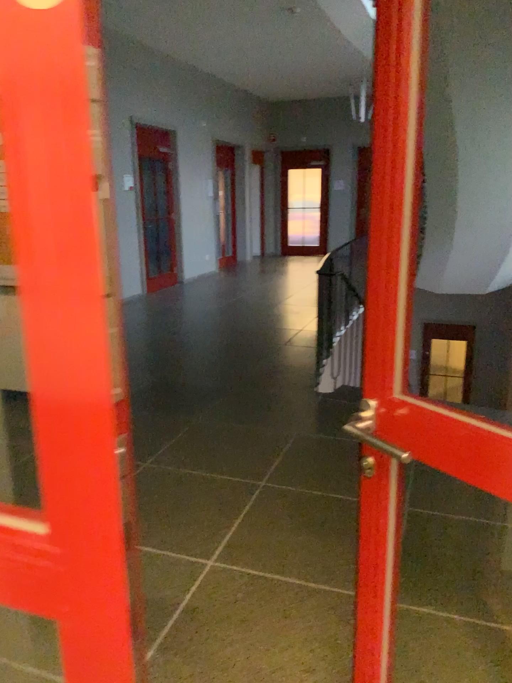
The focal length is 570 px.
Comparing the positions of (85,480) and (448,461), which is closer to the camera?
(85,480)

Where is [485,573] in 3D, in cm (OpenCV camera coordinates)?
(90, 94, 221)

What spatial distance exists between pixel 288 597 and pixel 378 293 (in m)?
1.51

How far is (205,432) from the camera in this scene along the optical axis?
11.6ft

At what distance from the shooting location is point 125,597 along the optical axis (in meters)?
0.60

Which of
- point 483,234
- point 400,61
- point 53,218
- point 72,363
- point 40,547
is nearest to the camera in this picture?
point 53,218

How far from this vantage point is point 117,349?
0.54 meters

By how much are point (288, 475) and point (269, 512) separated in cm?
39

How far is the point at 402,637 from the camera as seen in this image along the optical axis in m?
1.90

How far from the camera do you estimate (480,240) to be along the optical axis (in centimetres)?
183

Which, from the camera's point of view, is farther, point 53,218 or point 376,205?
point 376,205

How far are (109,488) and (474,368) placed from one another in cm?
168

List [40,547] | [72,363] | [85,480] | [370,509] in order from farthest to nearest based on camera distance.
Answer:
1. [370,509]
2. [40,547]
3. [85,480]
4. [72,363]

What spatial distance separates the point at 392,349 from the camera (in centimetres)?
101

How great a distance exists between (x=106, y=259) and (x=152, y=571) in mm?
1942

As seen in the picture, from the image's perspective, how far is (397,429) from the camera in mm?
983

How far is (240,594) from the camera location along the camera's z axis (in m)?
2.10

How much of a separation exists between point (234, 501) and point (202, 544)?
0.38m

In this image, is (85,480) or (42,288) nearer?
(42,288)

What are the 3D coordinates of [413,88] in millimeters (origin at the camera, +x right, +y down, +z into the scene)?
(259, -401, 924)

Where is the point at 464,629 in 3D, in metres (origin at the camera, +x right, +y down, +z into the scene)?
(0.71, 1.01, 1.93)

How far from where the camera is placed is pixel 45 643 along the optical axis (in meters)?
1.82

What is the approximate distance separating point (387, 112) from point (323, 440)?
2737 millimetres
